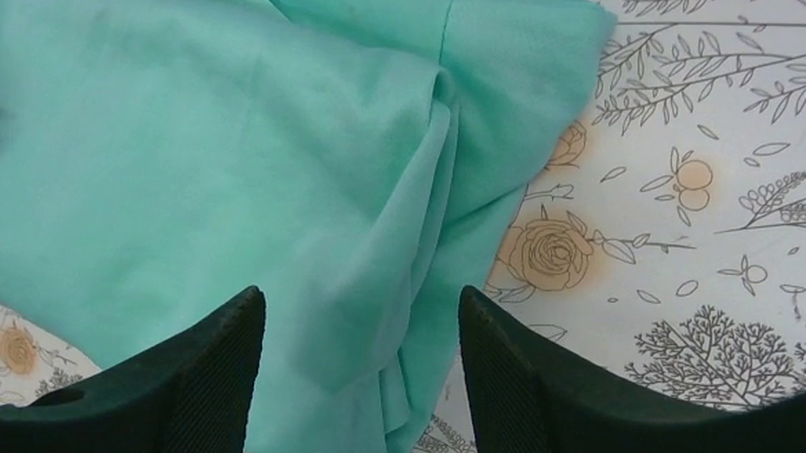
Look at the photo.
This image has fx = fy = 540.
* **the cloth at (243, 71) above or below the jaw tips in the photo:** above
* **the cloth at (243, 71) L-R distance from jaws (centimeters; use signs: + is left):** 4.2
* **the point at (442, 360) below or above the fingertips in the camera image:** below
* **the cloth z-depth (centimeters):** 19.0
